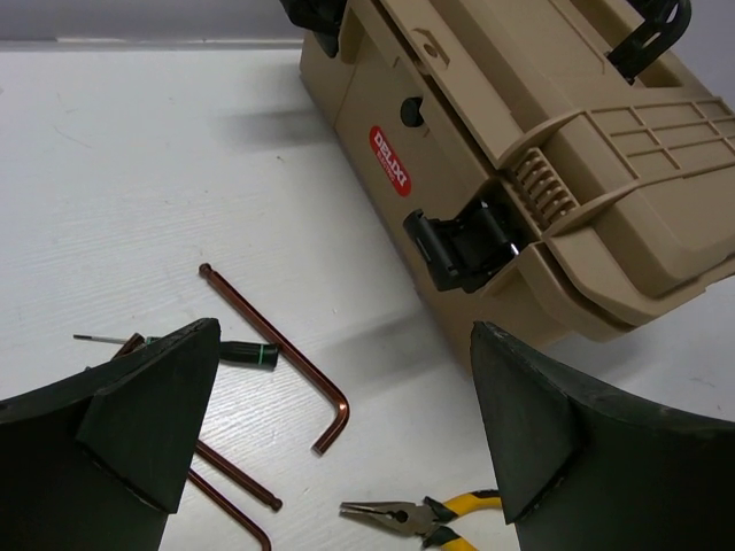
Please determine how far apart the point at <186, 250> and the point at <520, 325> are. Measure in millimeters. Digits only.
276

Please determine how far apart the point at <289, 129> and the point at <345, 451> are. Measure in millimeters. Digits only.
337

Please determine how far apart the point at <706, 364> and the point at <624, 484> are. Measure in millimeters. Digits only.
597

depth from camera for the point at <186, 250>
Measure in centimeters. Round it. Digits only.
38

